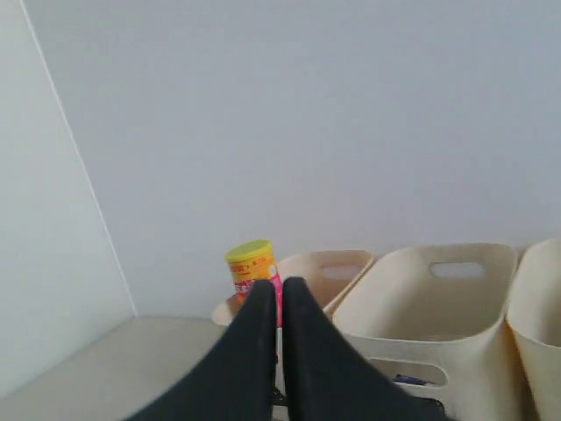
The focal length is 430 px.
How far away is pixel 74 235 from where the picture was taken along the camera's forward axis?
963 millimetres

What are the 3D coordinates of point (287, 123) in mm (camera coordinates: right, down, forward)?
(14, -112, 706)

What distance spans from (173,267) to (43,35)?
596 mm

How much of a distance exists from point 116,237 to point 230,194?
412mm

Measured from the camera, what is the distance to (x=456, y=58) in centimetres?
54.5

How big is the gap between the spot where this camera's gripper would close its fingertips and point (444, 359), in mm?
339

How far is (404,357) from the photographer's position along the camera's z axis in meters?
0.419

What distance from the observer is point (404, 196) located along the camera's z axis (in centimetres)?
63.6

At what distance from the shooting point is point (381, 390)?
67mm

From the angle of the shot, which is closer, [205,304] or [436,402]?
[436,402]

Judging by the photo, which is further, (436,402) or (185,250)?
(185,250)

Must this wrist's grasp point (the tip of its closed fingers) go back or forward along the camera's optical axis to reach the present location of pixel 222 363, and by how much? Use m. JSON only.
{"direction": "back", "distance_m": 0.045}

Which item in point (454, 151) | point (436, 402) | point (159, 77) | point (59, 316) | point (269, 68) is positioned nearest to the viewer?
point (436, 402)

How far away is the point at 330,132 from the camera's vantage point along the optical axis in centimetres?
66.9

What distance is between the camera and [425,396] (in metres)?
0.424

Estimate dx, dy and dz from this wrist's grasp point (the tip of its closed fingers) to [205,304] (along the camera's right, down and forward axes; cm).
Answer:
(-16.3, 22.0, 84.8)

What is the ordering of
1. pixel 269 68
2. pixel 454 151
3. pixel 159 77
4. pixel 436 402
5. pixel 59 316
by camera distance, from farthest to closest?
1. pixel 59 316
2. pixel 159 77
3. pixel 269 68
4. pixel 454 151
5. pixel 436 402

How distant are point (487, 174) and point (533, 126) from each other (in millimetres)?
78

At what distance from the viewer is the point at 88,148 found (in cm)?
101.8

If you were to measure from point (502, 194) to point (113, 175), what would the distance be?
80.1cm

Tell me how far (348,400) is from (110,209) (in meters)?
1.067

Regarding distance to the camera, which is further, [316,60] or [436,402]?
[316,60]

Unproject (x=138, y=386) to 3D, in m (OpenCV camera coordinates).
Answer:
(-0.247, 0.342, 0.767)

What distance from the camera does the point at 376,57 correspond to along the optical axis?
0.597 metres

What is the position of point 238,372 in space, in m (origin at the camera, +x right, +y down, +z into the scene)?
(-0.007, 0.030, 0.072)

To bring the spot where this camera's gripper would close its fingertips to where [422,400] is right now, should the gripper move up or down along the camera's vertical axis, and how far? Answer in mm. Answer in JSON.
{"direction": "down", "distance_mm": 172}

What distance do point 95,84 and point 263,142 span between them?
0.438 metres
